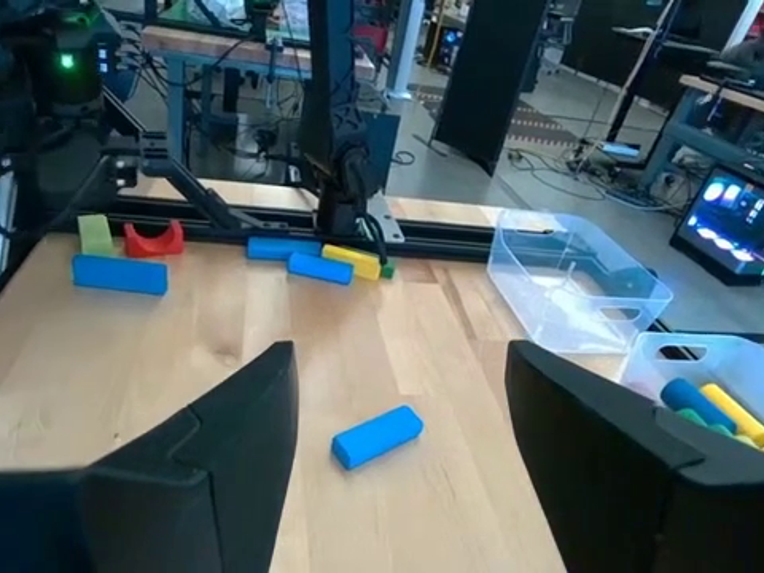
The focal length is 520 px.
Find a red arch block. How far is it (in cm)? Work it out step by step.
Location: (144, 247)
Edges: (124, 241), (181, 237)
Size in pixels = sqrt((181 - 124)^2 + (241 - 237)^2) = 57 px
Real size: about 6.2 cm
Distance = focal length * real size / size in pixels = 520 * 6.2 / 57 = 56.6 cm
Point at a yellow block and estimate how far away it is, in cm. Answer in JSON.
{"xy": [752, 428], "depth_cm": 46.1}
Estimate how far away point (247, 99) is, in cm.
315.4
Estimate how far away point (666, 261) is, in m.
2.918
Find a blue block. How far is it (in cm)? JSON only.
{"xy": [393, 428], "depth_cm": 41.9}
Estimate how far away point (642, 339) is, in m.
0.475
